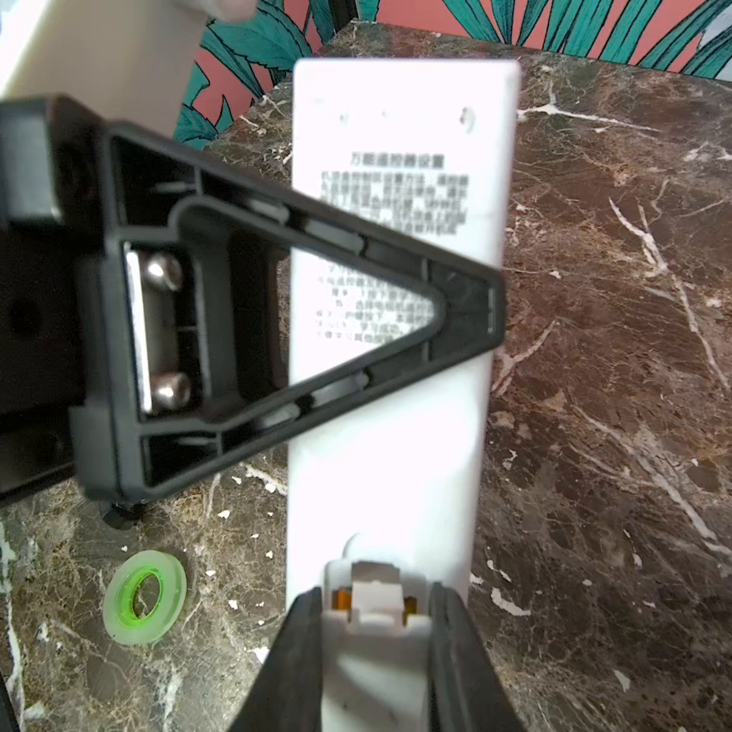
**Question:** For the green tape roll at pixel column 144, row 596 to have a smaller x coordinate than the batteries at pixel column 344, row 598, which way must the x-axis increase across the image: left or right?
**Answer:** right

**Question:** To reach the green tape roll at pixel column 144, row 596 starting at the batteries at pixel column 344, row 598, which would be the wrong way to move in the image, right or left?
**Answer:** right

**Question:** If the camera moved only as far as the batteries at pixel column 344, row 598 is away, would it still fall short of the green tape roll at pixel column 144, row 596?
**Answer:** yes

